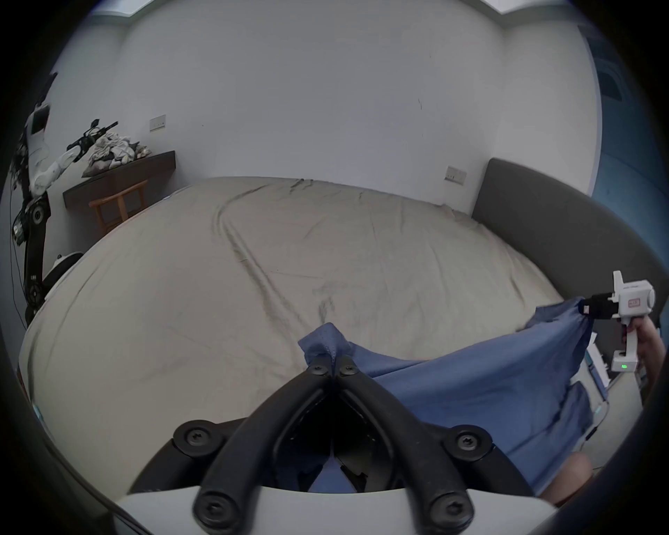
depth reading for pixel (169,192): 110.7 cm
pixel (224,297) → pixel (325,159) length: 106.8 cm
pixel (224,297) camera depth: 33.2 cm
pixel (363,183) camera depth: 119.8 cm
camera depth of pixel (347,176): 117.0 cm
closest to lens, pixel (257,291) or pixel (325,159): pixel (257,291)
spatial distance pixel (363,183) to pixel (252,165): 72.6 cm
depth of pixel (252,165): 108.7 cm
